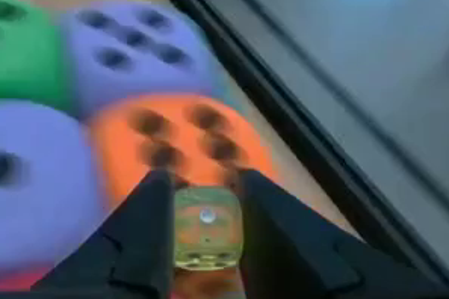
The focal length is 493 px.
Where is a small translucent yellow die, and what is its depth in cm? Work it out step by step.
Position in the image: (206, 233)
Endpoints: (207, 186), (207, 270)
Size in pixels = 270 - 186 = 84 px
Real size ≈ 1.7 cm
Distance = focal length · real size / size in pixels = 493 · 1.7 / 84 = 10.0 cm
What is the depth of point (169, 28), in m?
0.278
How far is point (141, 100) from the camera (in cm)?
23.1
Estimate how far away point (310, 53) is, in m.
1.917
